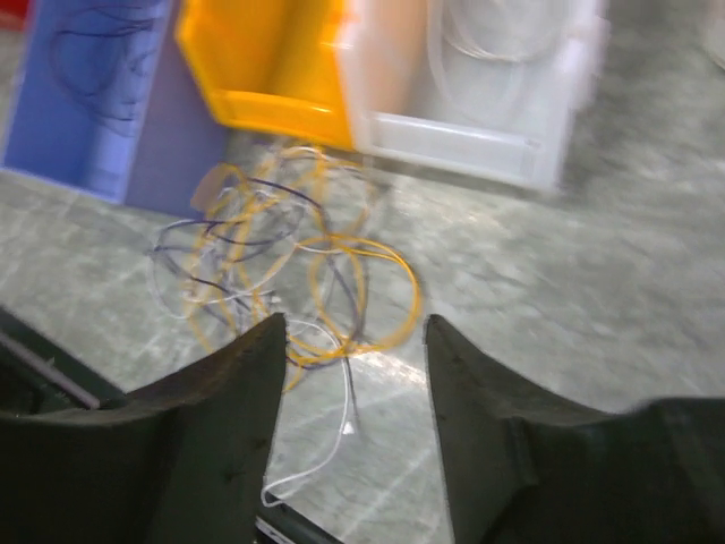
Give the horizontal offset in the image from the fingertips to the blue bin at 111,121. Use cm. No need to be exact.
Left: 24 cm.
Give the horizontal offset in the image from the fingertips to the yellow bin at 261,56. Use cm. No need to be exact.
Left: 8 cm.
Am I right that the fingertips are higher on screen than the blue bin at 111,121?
No.
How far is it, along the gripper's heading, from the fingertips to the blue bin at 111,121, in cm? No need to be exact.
29 cm.
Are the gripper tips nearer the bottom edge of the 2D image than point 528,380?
No.
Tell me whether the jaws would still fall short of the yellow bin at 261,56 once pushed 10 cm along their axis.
Yes.
